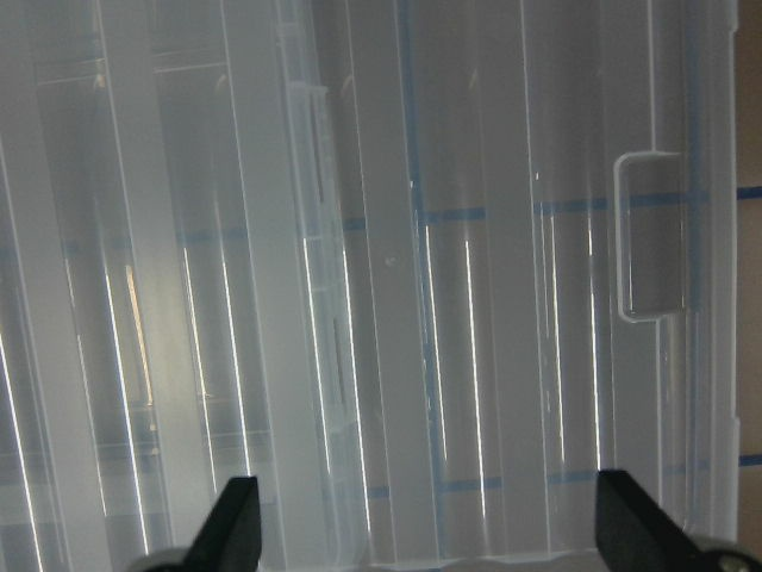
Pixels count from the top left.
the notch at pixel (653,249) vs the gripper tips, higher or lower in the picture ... Higher
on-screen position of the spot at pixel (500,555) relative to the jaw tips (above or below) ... Below
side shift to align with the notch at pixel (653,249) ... Right by 21.5 centimetres
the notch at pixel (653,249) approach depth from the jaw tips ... 31.7 centimetres
